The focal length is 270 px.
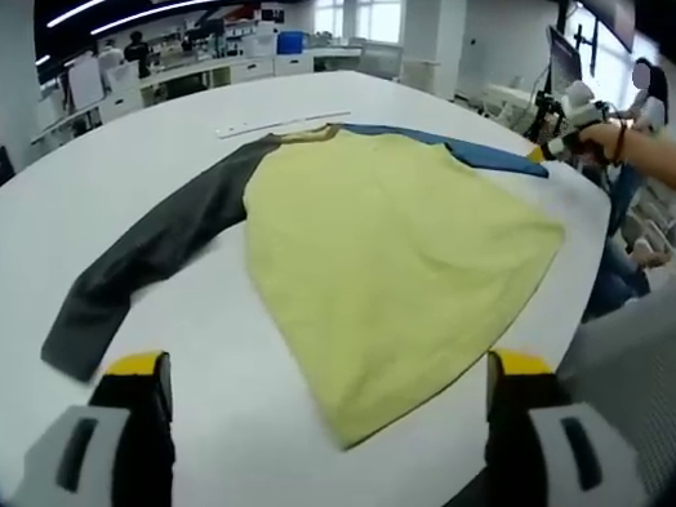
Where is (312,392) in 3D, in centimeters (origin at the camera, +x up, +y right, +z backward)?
(-9.3, -1.6, -16.4)

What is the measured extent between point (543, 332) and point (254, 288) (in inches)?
10.57

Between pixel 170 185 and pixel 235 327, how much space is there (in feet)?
0.863

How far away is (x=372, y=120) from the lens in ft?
1.761

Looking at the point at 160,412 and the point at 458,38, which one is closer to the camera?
the point at 160,412

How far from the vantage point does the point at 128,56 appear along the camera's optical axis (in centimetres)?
235.5

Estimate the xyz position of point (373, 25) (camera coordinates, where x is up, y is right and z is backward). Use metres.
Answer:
(4.809, 0.829, -4.222)

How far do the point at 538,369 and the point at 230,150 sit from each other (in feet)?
1.553

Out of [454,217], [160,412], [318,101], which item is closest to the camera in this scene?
[160,412]

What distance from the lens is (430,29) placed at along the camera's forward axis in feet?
9.940

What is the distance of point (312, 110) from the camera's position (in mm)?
575

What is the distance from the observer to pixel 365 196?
0.317m

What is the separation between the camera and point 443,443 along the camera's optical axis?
13.7 centimetres

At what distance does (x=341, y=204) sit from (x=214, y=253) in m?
0.147

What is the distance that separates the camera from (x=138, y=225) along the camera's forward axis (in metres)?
0.264

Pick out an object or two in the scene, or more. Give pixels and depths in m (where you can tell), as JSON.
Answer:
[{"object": "white table", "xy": [17, 261]}, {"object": "thin white strip", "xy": [243, 128], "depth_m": 0.484}]

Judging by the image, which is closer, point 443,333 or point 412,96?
point 443,333

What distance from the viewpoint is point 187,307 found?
200 mm
